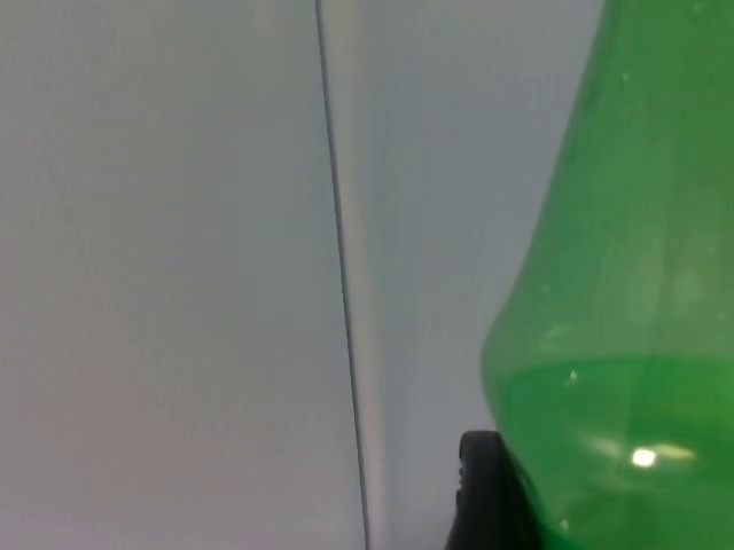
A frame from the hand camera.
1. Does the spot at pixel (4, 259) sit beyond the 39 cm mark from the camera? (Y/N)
N
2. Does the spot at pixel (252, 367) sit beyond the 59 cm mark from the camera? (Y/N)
N
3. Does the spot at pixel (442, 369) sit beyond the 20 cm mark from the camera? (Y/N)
Y
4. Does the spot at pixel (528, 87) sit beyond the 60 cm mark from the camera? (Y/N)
N
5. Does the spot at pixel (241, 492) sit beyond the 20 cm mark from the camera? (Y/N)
Y
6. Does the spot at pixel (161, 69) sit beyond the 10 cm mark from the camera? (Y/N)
Y
